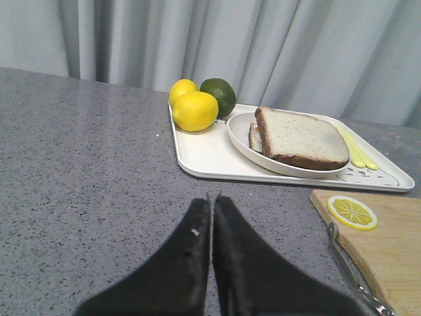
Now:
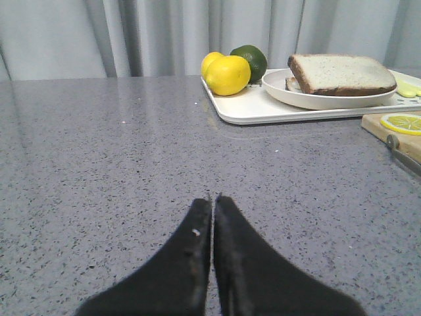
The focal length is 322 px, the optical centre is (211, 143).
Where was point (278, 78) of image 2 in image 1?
[244, 120]
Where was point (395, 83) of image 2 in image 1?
[348, 158]
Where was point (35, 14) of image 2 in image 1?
out of view
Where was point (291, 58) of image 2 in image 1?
[258, 110]
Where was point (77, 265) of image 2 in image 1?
out of view
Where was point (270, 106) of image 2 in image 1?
[230, 157]
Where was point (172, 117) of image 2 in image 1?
[129, 152]
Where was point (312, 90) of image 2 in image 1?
[271, 154]
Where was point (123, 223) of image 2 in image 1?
[52, 308]
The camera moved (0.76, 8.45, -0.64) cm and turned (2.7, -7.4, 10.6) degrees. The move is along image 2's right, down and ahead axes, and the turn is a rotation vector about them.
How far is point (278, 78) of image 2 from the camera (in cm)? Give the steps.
Same point in image 1: (244, 120)
Lens distortion: small
Without the rotation = (244, 120) rotated by (-2.7, 7.4, -10.6) degrees = (283, 125)
Shift in y = 125 - 78 = 47 px
Pixels from centre = 125 - 143 = -18 px
Depth = (focal length * move down - pixels from centre * move ahead) / shift = (322 * 8.45 - (-18) * (-0.64)) / 47 = (2720.9 - 11.52) / 47 = 2709.38 / 47 = 57.6 cm
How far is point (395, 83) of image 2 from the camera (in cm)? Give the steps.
Same point in image 1: (348, 158)
Lens distortion: small
Without the rotation = (348, 158) rotated by (-2.7, 7.4, -10.6) degrees = (402, 143)
Shift in y = 143 - 83 = 60 px
Pixels from centre = 143 - 143 = 0 px
Depth = (focal length * move down - pixels from centre * move ahead) / shift = (322 * 8.45 - 0 * (-0.64)) / 60 = (2720.9 - 0) / 60 = 2720.9 / 60 = 45.3 cm
